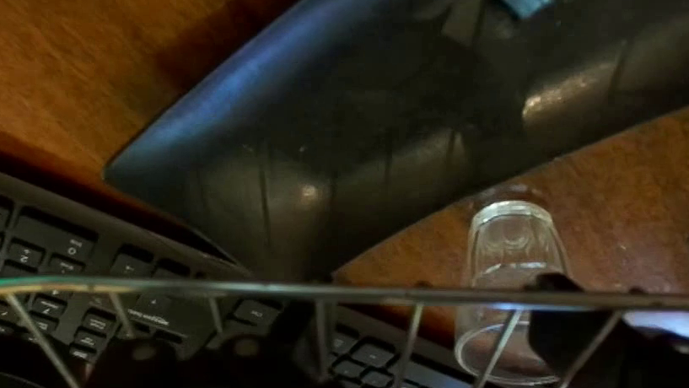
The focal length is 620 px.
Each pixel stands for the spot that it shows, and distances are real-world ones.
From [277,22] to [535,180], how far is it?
127 millimetres

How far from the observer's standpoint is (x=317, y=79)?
195 mm

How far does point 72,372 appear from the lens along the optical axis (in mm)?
361

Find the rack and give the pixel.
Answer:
(363,293)

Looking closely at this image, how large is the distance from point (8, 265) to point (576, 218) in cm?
26.6

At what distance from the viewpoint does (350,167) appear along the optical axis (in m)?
0.22

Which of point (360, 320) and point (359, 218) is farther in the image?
point (360, 320)

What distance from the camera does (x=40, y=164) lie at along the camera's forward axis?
269mm

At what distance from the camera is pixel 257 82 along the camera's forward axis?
0.636 feet

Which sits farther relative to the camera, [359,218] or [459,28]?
[359,218]

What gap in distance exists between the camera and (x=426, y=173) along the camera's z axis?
225 millimetres

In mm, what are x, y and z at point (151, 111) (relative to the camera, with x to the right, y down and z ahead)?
(-76, -32, 243)

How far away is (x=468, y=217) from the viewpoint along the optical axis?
0.27m

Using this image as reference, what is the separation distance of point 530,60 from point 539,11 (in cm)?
1.7

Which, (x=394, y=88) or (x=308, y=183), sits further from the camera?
(x=308, y=183)

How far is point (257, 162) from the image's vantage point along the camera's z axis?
22.1 cm

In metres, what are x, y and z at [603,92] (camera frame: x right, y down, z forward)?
(0.080, -0.031, 0.199)
